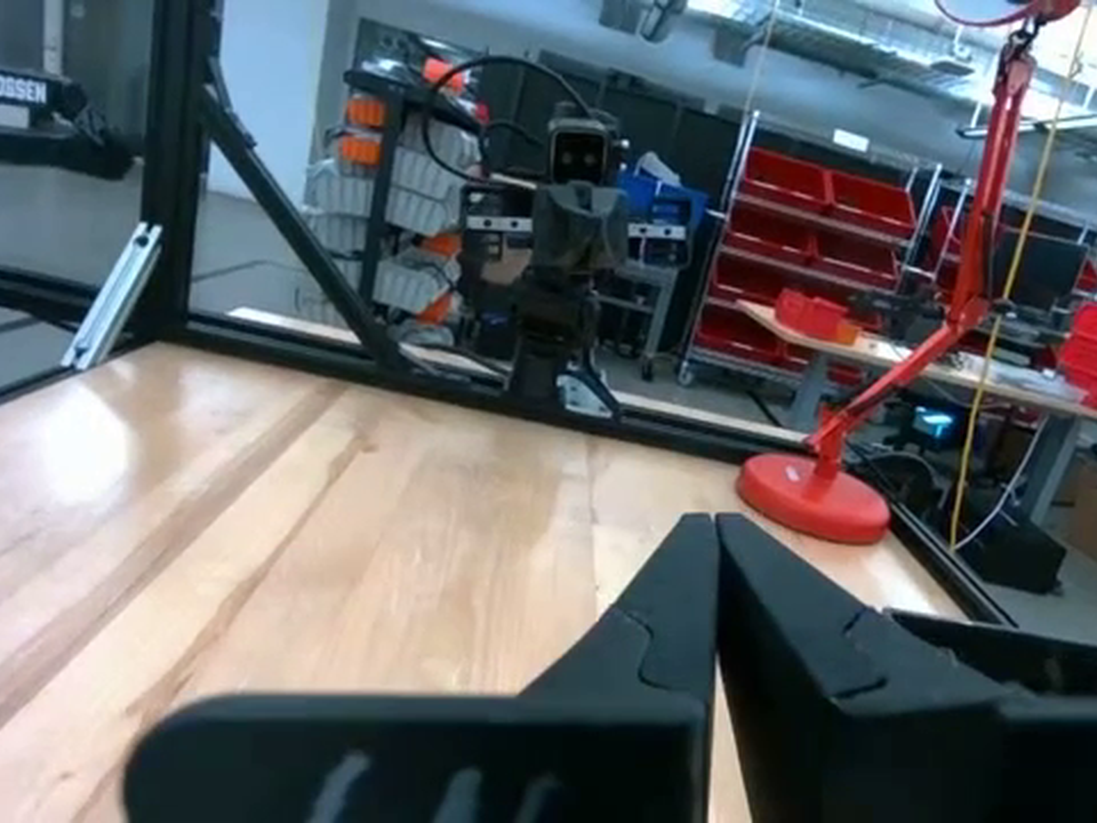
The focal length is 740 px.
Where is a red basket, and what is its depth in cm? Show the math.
Position in the image: (785, 181)
Endpoints: (747, 169), (830, 194)
Size in pixels = √((830 − 747)² + (194 − 169)²) = 87 px
Actual size ≈ 53.5 cm
Distance = focal length × actual size ÷ size in pixels = 740 × 53.5 ÷ 87 = 455.1 cm
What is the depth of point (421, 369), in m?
0.742
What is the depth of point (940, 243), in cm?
477.4
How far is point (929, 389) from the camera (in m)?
3.644
